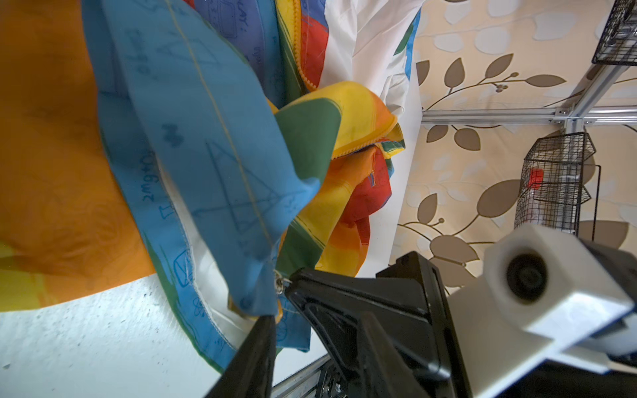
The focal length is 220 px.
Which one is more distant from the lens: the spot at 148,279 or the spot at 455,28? spot at 455,28
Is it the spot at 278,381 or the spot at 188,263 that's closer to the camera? spot at 188,263
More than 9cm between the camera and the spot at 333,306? Yes
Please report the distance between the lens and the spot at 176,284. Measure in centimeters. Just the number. 15.0
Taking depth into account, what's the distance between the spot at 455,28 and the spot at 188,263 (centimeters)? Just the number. 71.5
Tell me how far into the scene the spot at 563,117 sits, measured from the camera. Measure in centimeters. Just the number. 64.4
